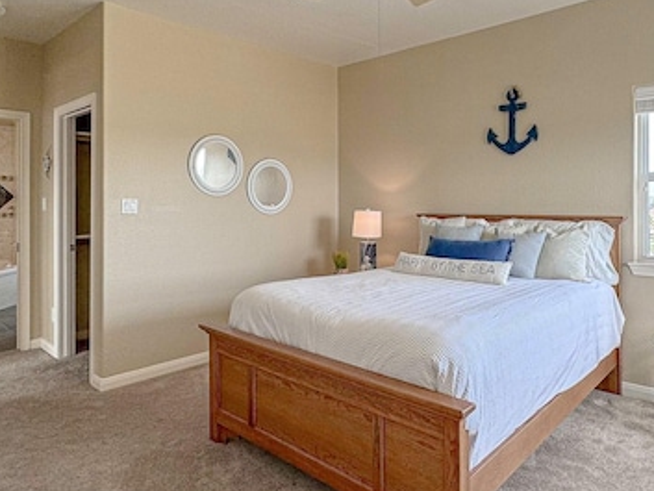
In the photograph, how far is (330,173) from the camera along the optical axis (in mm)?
5237

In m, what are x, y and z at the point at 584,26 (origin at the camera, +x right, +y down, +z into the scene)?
(1.83, -1.55, 3.41)

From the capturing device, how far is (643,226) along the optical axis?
3.27 metres

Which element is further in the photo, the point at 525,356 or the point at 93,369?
the point at 93,369

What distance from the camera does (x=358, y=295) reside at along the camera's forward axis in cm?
269

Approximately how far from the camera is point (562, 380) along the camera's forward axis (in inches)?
96.2

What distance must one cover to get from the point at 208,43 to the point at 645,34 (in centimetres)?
324

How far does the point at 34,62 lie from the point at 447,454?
15.5 feet

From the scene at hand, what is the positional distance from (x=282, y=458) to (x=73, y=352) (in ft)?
9.31

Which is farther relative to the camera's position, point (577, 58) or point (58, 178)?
point (58, 178)

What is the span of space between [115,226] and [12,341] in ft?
7.35

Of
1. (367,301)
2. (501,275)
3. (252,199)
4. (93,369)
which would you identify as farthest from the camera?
(252,199)

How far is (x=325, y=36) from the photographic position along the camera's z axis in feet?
13.9

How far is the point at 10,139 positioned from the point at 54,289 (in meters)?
3.72

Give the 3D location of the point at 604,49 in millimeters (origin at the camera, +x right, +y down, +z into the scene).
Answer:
(1933, -1362, 3323)

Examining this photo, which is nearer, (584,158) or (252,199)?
(584,158)

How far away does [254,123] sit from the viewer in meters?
4.53

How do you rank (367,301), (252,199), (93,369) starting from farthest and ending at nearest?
(252,199), (93,369), (367,301)

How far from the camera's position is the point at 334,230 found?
5.34 meters

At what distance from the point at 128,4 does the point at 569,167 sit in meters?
3.37

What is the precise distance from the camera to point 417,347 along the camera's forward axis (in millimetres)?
1897

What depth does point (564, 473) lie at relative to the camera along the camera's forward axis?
2.39 m

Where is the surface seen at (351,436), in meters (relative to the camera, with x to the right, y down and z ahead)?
(0.11, 0.78, 2.09)
